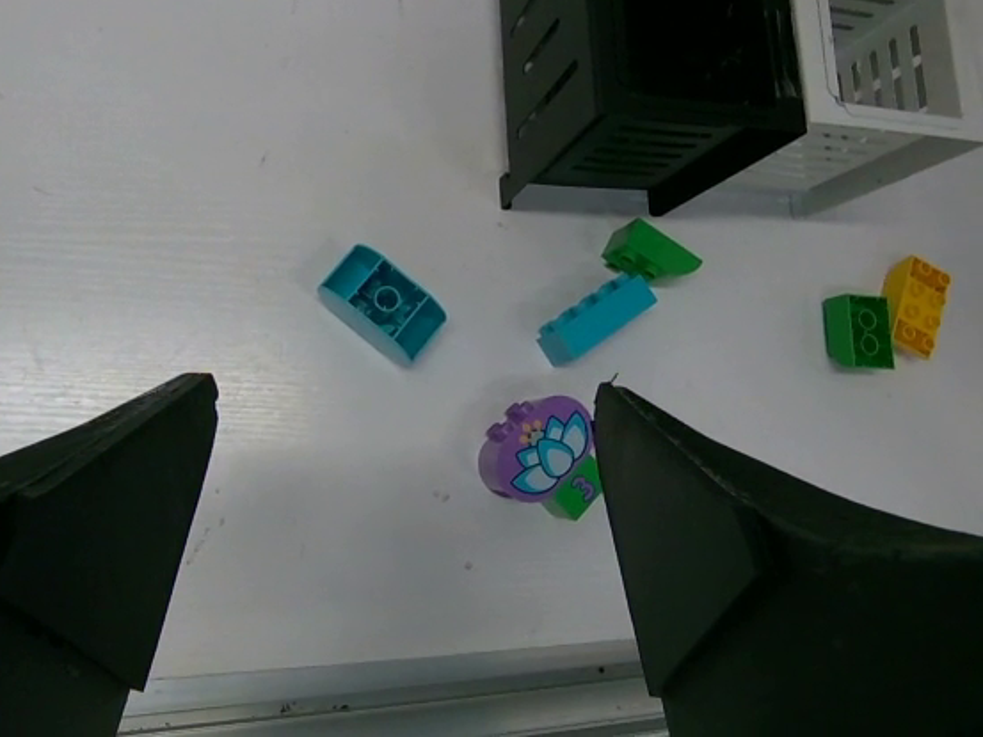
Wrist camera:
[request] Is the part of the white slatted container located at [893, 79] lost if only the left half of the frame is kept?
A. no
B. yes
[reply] B. yes
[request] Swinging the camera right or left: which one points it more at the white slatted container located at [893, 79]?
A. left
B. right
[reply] B. right
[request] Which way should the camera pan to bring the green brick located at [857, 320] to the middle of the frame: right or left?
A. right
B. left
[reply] A. right
